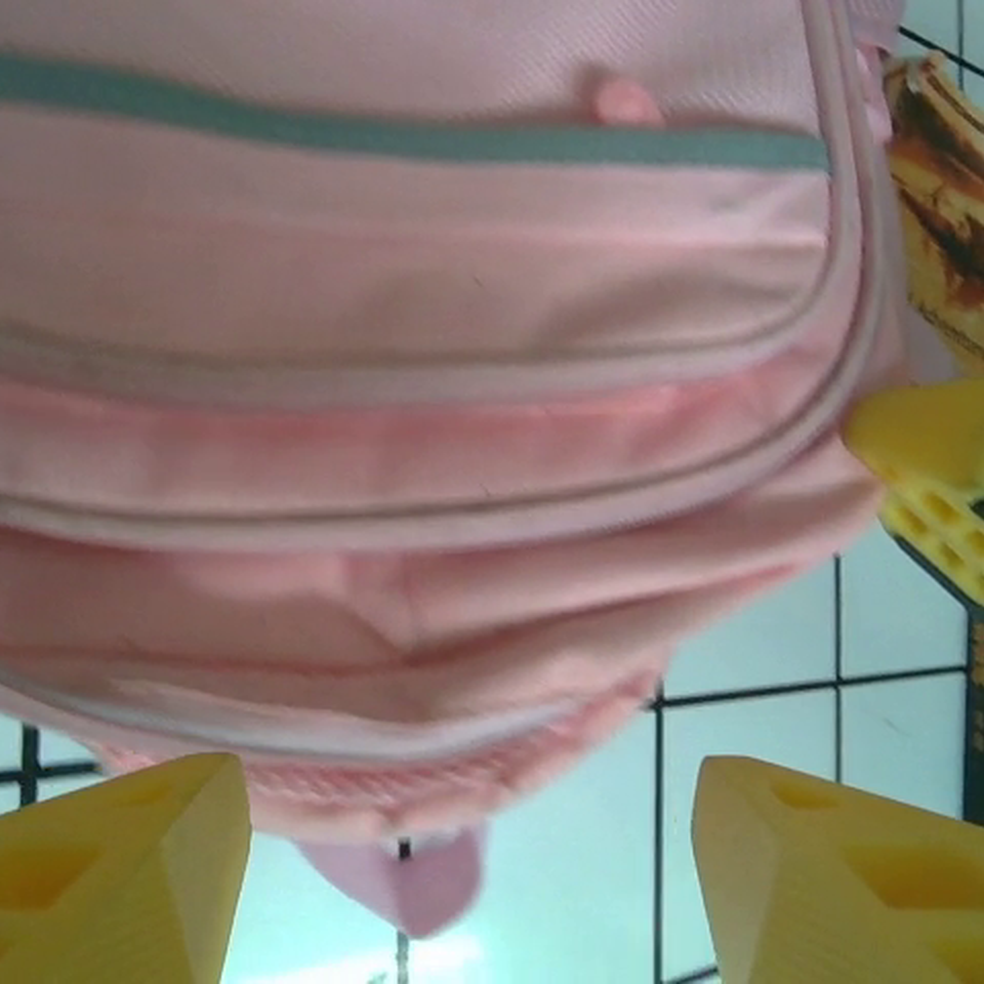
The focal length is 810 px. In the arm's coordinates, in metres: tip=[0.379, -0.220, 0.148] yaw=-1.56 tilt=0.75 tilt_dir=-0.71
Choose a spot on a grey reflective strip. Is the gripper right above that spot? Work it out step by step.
Grey reflective strip: at (1, 76)
Where the gripper would land: (284, 705)
Offset right in the picture ≈ -0.051 m
Offset up in the picture ≈ 0.116 m
Picture right, in the arm's axes = (cos(yaw), sin(yaw)) = (cos(-1.56), sin(-1.56)) = (0.011, -1.000)
Picture up, in the arm's axes = (-sin(yaw), cos(yaw)) = (1.000, 0.011)
Move = offset right · picture right + offset up · picture up = -0.051 · (0.011, -1.000) + 0.116 · (1.000, 0.011) = (0.115, 0.052) m
Target = tip + move = (0.379, -0.220) + (0.115, 0.052) = (0.494, -0.168) m
Distance to move = √(0.115² + 0.052²) = 0.126 m
Lined up (within 0.02 m)? 0.126 ≥ 0.02, so no
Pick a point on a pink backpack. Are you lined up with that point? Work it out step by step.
Pink backpack: at (314, 384)
Where the gripper would land: (284, 705)
Offset right in the picture ≈ 0.008 m
Offset up in the picture ≈ 0.062 m
Picture right, in the arm's axes = (cos(yaw), sin(yaw)) = (cos(-1.56), sin(-1.56)) = (0.011, -1.000)
Picture up, in the arm's axes = (-sin(yaw), cos(yaw)) = (1.000, 0.011)
Move = offset right · picture right + offset up · picture up = 0.008 · (0.011, -1.000) + 0.062 · (1.000, 0.011) = (0.062, -0.007) m
Target = tip + move = (0.379, -0.220) + (0.062, -0.007) = (0.441, -0.227) m
Distance to move = √(0.062² + (-0.007)²) = 0.062 m
Lined up (within 0.02 m)? 0.062 ≥ 0.02, so no
